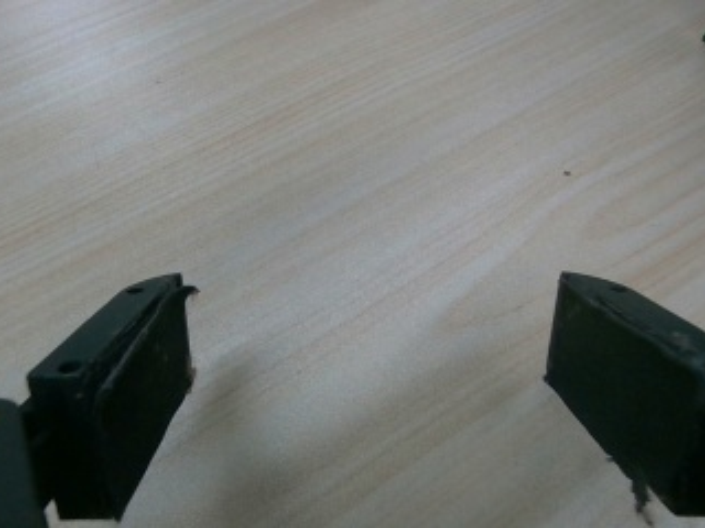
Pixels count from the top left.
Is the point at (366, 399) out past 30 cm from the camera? no
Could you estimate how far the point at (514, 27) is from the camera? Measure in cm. 17.3 cm
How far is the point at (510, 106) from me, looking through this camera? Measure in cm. 15.7 cm
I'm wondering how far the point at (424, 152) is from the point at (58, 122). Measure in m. 0.119 m
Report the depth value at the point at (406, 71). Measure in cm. 16.3 cm
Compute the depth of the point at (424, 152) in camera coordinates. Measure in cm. 14.9 cm
